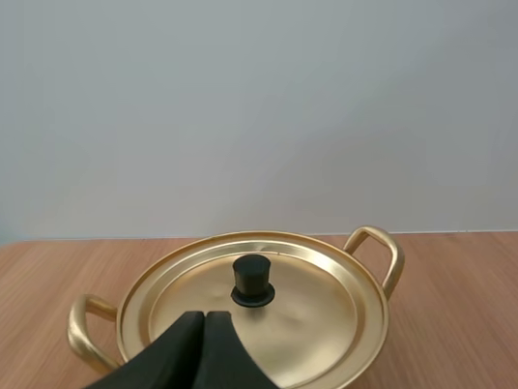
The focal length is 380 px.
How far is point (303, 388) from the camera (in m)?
0.170
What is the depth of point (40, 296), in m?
0.371
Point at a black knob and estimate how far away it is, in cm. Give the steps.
Location: (252, 292)
Edge pixels: (252, 254), (252, 307)
Size in the image = 307 - 254 = 53 px
True size ≈ 3.1 cm
Distance = focal length × true size / size in the image = 380 × 3.1 / 53 = 22.2 cm
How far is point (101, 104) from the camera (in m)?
0.376
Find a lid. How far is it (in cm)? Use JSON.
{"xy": [305, 305], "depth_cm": 22.4}
